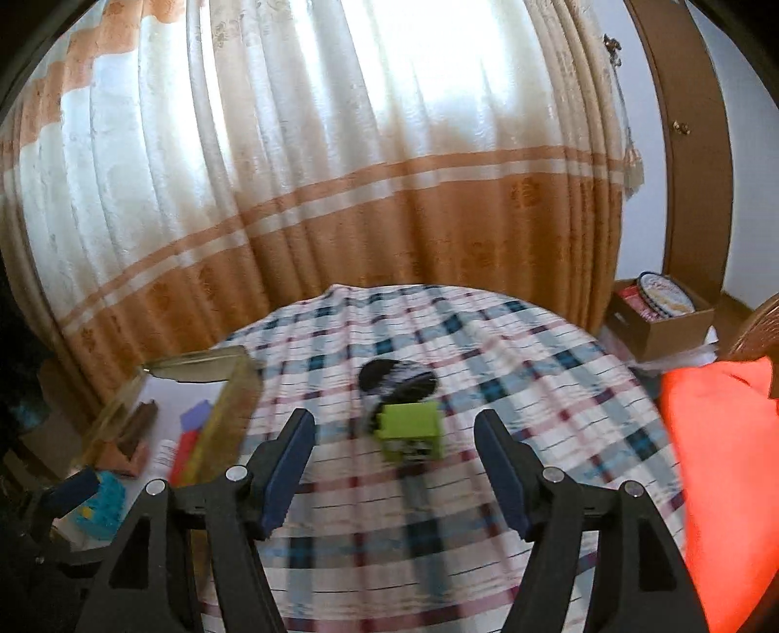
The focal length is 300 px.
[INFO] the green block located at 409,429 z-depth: 19.2 cm
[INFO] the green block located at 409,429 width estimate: 4.3 cm
